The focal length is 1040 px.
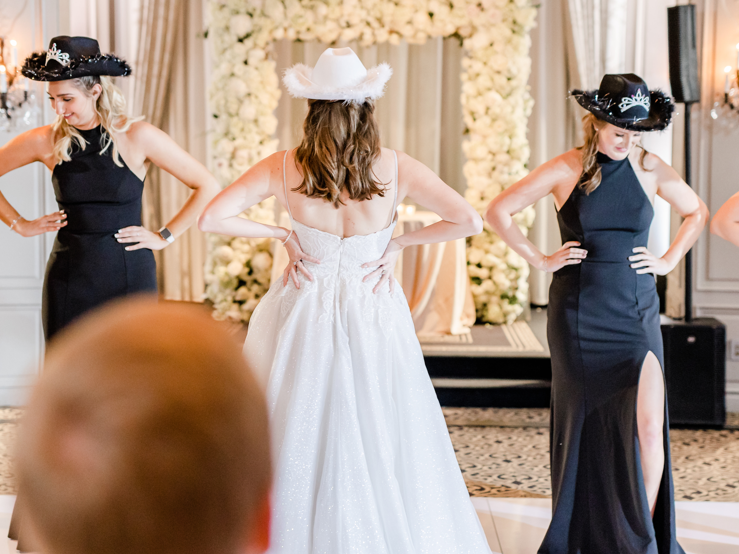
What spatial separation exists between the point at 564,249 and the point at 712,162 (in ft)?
9.18

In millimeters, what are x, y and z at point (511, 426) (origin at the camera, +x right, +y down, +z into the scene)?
(822, 868, 6055)

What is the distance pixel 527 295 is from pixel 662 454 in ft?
16.6

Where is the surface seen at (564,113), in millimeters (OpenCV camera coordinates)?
(1710, -1432, 9080)

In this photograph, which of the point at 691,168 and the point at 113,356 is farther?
the point at 691,168

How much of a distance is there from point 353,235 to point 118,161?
118 centimetres

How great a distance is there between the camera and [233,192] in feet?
11.0

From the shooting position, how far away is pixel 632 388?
3.73 m

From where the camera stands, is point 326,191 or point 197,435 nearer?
point 197,435

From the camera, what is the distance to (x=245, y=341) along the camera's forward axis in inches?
131

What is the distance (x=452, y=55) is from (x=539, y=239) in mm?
1795

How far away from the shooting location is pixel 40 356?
637cm

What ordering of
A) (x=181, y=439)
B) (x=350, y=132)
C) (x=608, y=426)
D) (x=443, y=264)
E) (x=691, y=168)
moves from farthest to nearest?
1. (x=443, y=264)
2. (x=691, y=168)
3. (x=608, y=426)
4. (x=350, y=132)
5. (x=181, y=439)

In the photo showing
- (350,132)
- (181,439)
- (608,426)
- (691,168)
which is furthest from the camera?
(691,168)

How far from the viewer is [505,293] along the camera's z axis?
8.13m

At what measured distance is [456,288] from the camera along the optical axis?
301 inches

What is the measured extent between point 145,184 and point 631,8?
173 inches

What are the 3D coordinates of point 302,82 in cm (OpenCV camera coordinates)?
(-21, -60, 317)

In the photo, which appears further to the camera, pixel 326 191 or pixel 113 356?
pixel 326 191

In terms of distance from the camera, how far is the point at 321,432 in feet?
10.3

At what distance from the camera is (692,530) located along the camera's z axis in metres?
4.36

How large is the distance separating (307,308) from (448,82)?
621cm

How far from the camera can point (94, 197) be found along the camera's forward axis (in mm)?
3938
